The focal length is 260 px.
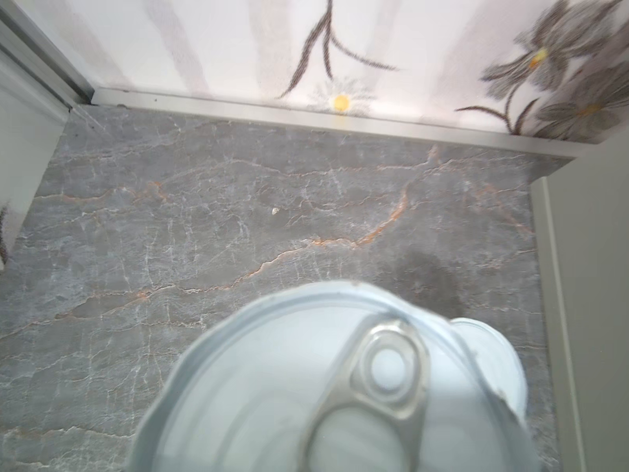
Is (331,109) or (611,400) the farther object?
(331,109)

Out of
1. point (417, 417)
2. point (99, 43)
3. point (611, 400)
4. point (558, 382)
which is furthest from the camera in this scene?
point (99, 43)

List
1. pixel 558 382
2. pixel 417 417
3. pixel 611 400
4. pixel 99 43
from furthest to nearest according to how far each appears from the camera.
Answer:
pixel 99 43 > pixel 558 382 > pixel 611 400 > pixel 417 417

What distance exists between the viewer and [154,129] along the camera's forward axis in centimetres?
29.4

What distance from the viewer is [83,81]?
32.1cm

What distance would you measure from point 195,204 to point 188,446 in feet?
0.731

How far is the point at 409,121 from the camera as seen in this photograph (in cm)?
32.6

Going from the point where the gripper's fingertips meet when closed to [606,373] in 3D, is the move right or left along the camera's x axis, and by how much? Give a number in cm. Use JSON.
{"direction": "right", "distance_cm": 21.4}

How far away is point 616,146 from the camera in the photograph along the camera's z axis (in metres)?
0.193

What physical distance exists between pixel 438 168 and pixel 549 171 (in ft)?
0.437

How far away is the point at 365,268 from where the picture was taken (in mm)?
252

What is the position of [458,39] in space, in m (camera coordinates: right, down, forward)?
(0.135, -0.172, 0.235)

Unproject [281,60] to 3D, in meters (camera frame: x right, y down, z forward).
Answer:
(-0.033, -0.172, 0.275)

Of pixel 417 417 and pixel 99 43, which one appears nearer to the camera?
pixel 417 417

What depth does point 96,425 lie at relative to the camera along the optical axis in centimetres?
21.9

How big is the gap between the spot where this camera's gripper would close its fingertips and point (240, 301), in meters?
0.166

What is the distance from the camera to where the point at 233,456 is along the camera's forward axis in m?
0.079

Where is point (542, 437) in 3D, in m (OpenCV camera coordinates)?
(0.194, 0.160, 0.212)

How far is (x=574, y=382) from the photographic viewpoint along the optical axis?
205 millimetres

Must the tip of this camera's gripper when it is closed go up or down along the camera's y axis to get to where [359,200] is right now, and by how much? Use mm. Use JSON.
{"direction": "up", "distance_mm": 84}

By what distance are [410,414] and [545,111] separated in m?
0.377

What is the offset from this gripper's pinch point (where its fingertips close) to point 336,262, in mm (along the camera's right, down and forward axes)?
(16, -26, 159)

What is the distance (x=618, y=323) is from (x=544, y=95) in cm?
23.1

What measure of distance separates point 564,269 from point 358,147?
0.743ft

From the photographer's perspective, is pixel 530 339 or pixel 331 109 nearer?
pixel 530 339

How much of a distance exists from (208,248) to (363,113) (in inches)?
9.11

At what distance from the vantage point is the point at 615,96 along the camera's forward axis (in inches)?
10.35
